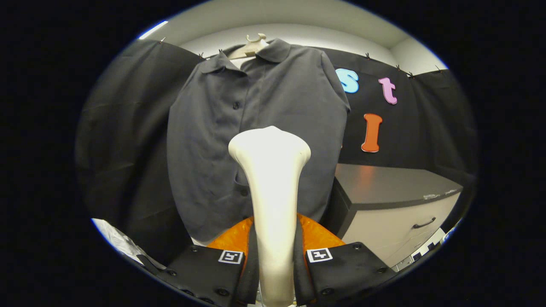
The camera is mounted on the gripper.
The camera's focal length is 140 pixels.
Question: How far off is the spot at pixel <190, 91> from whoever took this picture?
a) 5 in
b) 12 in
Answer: b)

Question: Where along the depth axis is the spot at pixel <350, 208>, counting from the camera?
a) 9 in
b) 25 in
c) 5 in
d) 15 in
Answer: a)

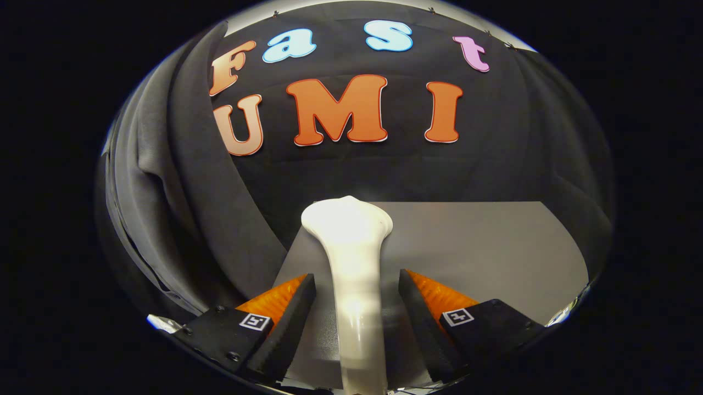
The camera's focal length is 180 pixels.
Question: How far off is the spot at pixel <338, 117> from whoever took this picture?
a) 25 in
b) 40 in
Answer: a)

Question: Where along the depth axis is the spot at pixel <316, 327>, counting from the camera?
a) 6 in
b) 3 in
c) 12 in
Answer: a)

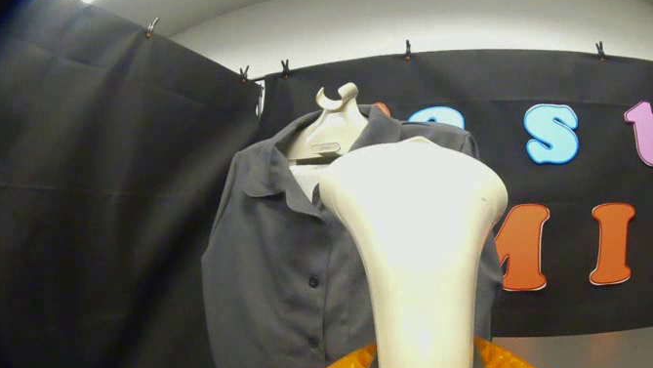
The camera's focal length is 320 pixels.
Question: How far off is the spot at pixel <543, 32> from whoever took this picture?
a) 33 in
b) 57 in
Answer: b)

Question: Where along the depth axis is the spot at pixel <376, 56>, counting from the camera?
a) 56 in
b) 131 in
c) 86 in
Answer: a)

